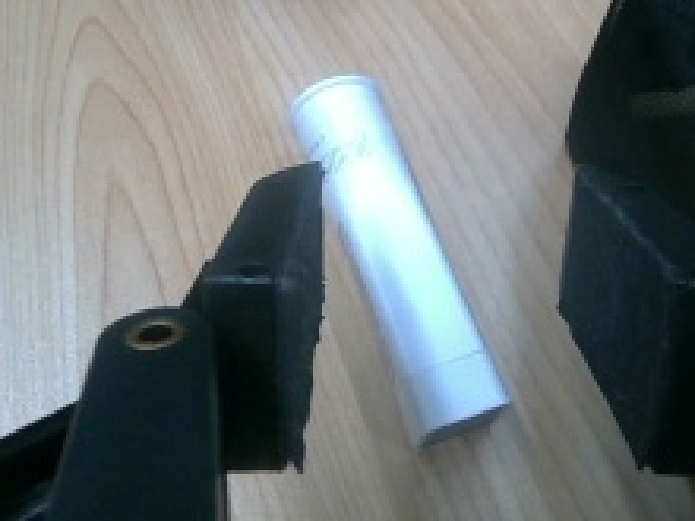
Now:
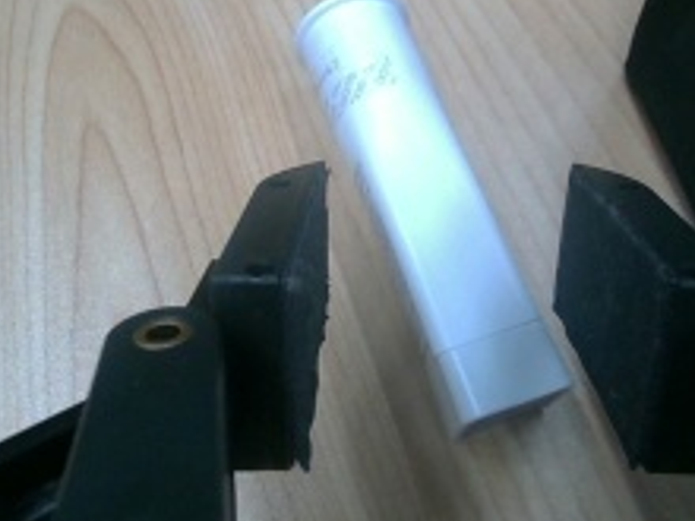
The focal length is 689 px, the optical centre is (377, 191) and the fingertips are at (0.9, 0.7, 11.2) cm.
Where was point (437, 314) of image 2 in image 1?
[403, 345]
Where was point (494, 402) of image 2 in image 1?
[449, 418]
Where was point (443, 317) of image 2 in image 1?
[408, 347]
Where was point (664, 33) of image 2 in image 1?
[597, 106]
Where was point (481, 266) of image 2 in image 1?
[439, 306]
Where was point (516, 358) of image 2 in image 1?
[466, 382]
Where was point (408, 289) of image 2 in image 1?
[378, 325]
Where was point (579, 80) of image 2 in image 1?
[528, 148]
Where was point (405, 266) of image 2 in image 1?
[377, 306]
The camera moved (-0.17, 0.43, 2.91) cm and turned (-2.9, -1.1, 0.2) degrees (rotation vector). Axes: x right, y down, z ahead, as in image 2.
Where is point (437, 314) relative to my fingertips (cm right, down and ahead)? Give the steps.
Same point in image 1: (403, 345)
Lens distortion: small
Corrected for the turn = (403, 345) rotated by (2.9, 1.1, -0.2) degrees = (416, 309)
Parallax in x = 416 - 437 = -21 px
Pixels from centre = 416 - 377 = 39 px
Depth = (focal length · move right - pixels from centre · move ahead) / parallax = (689 · (-0.17) - 39 · 2.91) / (-21) = (-117.13 - 113.49) / (-21) = -230.62 / (-21) = 11.0 cm
Right of the camera = (x - centre x) · depth / focal length = (437 - 377) · 11.0 / 689 = 1.0 cm
Down from the camera = (y - centre y) · depth / focal length = (314 - 191) · 11.0 / 689 = 2.0 cm
Offset = (right, down, depth) - fingertips = (1.0, 2.0, 11.0) - (0.9, 0.7, 11.2) = (0.1, 1.3, -0.2) cm
Between the fingers? maybe
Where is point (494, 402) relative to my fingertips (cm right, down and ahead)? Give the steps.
Same point in image 1: (449, 418)
Lens distortion: small
Corrected for the turn = (449, 418) rotated by (2.9, 1.1, -0.2) degrees = (462, 380)
Parallax in x = 462 - 494 = -32 px
Pixels from centre = 462 - 377 = 85 px
Depth = (focal length · move right - pixels from centre · move ahead) / parallax = (689 · (-0.17) - 85 · 2.91) / (-32) = (-117.13 - 247.35) / (-32) = -364.48 / (-32) = 11.4 cm
Right of the camera = (x - centre x) · depth / focal length = (494 - 377) · 11.4 / 689 = 1.9 cm
Down from the camera = (y - centre y) · depth / focal length = (402 - 191) · 11.4 / 689 = 3.5 cm
Offset = (right, down, depth) - fingertips = (1.9, 3.5, 11.4) - (0.9, 0.7, 11.2) = (1.0, 2.8, 0.2) cm
Between the fingers? no
